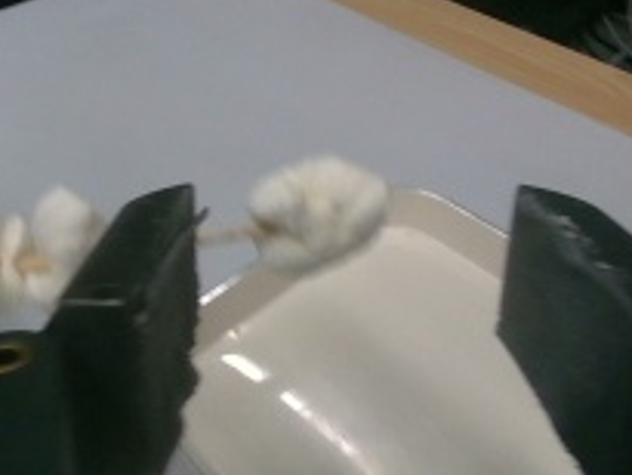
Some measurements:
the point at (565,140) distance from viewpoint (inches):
13.9
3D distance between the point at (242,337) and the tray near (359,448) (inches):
2.4
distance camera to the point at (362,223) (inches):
3.8
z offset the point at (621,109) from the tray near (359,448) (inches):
7.3
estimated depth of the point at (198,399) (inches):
9.3
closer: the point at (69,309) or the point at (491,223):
point at (69,309)
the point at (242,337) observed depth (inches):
10.0
